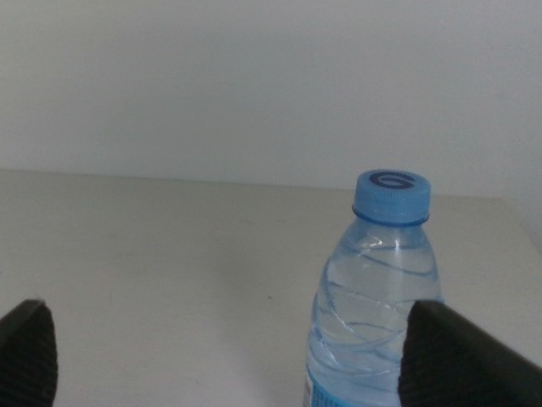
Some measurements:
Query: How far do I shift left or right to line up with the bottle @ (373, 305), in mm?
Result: Right by 67 mm
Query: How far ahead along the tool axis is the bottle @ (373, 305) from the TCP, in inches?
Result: Roughly 4.6 in
